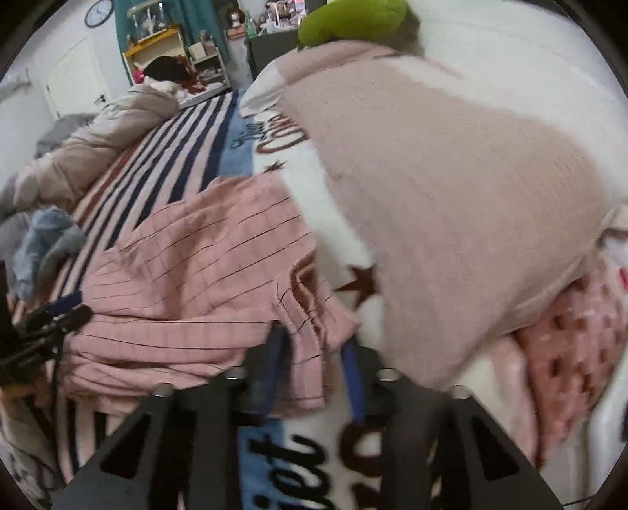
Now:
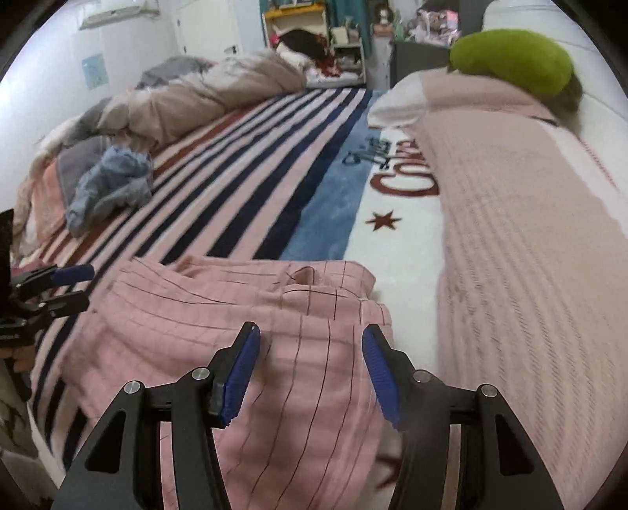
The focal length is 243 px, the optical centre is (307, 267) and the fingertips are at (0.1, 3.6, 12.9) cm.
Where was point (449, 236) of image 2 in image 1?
[322, 153]
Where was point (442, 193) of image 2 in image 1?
[311, 135]
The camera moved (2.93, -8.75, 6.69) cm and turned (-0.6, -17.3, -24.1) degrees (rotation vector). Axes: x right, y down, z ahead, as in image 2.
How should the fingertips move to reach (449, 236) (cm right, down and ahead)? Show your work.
Same point in image 1: (322, 153)
Lens distortion: too large to triangulate
Depth ≈ 21.3 cm
Right of the camera ≈ 14.4 cm
Down from the camera ≈ -3.1 cm
Offset = (right, down, depth) - fingertips = (14.4, -3.1, 21.3) - (0.1, 3.6, 12.9) = (14.3, -6.7, 8.4) cm
Between the fingers? no
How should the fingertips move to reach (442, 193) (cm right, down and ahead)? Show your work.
Same point in image 1: (311, 135)
Lens distortion: too large to triangulate
Depth ≈ 25.9 cm
Right of the camera ≈ 16.8 cm
Down from the camera ≈ -9.2 cm
Offset = (right, down, depth) - fingertips = (16.8, -9.2, 25.9) - (0.1, 3.6, 12.9) = (16.7, -12.8, 13.0) cm
Between the fingers? no
